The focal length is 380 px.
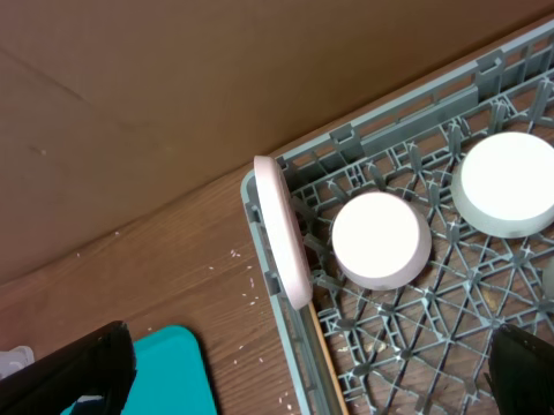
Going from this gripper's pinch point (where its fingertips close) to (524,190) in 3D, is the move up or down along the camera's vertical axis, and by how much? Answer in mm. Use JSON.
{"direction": "up", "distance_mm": 51}

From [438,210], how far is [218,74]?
0.314m

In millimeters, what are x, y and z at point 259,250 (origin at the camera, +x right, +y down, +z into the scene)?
(-20, 52, 458)

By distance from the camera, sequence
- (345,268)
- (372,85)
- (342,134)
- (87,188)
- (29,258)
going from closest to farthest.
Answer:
(345,268) → (342,134) → (372,85) → (87,188) → (29,258)

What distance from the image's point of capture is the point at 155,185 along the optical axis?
24.17 inches

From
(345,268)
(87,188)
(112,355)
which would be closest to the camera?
(112,355)

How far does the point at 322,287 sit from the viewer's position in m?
0.504

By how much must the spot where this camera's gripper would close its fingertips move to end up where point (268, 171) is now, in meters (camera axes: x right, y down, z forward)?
(-0.016, -0.071, 0.285)

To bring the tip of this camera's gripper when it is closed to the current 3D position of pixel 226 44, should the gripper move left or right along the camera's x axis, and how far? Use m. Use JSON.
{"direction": "left", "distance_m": 0.061}

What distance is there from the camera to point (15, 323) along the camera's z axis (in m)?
0.758

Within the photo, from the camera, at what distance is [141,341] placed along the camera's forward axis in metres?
0.603

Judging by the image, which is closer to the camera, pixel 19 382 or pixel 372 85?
pixel 19 382

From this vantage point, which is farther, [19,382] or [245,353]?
[245,353]

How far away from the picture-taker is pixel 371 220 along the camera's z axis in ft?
1.350

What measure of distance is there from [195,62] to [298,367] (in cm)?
34.6

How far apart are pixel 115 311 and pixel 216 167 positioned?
0.988ft

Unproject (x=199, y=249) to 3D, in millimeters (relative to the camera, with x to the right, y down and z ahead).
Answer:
(-124, 68, 622)

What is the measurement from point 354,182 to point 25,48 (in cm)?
38.8

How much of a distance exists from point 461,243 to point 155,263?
18.96 inches

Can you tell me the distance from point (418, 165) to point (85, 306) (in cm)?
61.0

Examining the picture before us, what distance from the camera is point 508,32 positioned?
0.485m

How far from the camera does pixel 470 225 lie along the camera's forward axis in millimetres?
435

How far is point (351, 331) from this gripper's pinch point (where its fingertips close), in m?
0.401

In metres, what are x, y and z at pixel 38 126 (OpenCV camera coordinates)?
(-0.265, -0.091, 0.441)

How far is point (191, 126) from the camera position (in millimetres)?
508

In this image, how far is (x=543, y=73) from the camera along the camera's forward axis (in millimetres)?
441
